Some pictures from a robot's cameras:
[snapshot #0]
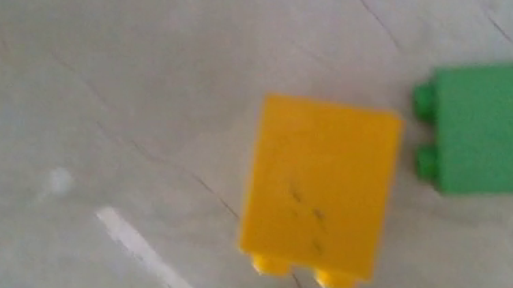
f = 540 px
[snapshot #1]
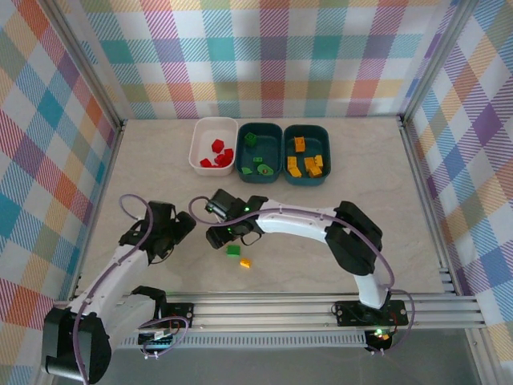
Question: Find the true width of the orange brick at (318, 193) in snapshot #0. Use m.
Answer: 0.031 metres, roughly.

